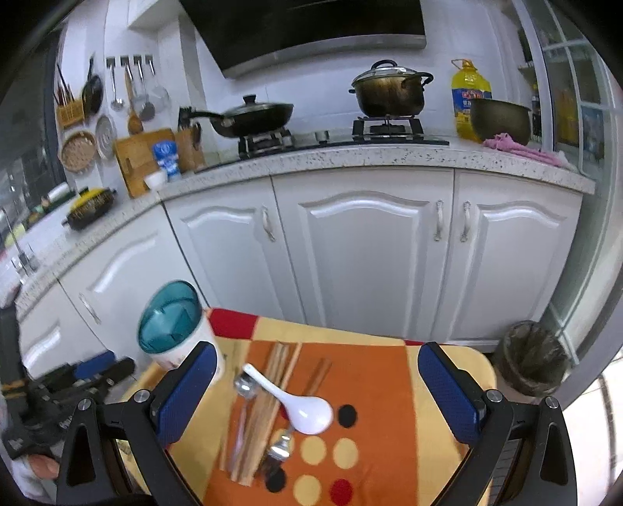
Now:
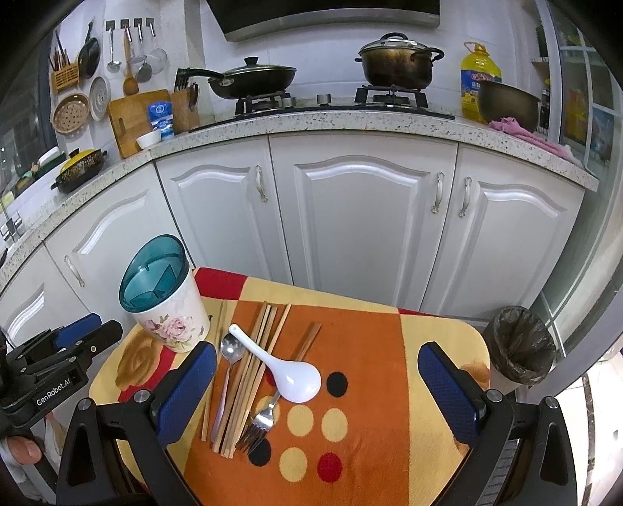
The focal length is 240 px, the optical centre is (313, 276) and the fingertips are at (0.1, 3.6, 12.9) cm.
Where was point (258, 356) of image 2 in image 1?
[272, 393]
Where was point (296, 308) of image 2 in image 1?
[307, 346]
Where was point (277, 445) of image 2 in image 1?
[291, 473]
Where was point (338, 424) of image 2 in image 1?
[349, 452]
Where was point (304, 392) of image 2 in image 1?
[316, 424]
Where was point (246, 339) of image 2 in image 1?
[260, 377]
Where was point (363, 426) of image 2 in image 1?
[372, 453]
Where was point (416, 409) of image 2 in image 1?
[423, 434]
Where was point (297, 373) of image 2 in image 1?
[309, 407]
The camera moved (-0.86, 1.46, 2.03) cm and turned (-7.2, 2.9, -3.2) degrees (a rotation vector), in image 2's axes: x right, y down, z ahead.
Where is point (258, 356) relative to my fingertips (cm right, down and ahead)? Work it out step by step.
Same point in image 1: (272, 393)
Lens distortion: small
With the camera's turn undone = (272, 393) rotated by (7.2, -2.9, 3.2) degrees = (256, 356)
Shift in x = 256 - 258 = -2 px, too small to triangulate
Estimated depth ≈ 29.5 cm
Right of the camera ≈ -7.2 cm
Down from the camera ≈ 10.4 cm
From the fingertips = (right, down, depth) - fingertips = (-7.2, 10.4, 29.5) - (0.1, 3.6, 12.9) = (-7.3, 6.8, 16.6) cm
Between the fingers? no
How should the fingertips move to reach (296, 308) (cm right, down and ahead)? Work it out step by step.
Same point in image 1: (307, 346)
Lens distortion: small
With the camera's turn undone = (307, 346) rotated by (7.2, -2.9, 3.2) degrees = (292, 314)
Shift in y = 314 - 308 = 6 px, too small to triangulate
Estimated depth ≈ 37.5 cm
Right of the camera = (x - centre x) · depth / focal length = (296 - 313) · 37.5 / 240 = -2.7 cm
Down from the camera = (y - centre y) · depth / focal length = (308 - 276) · 37.5 / 240 = 5.0 cm
From the fingertips = (right, down, depth) - fingertips = (-2.7, 5.0, 37.5) - (0.1, 3.6, 12.9) = (-2.8, 1.4, 24.6) cm
Between the fingers? no
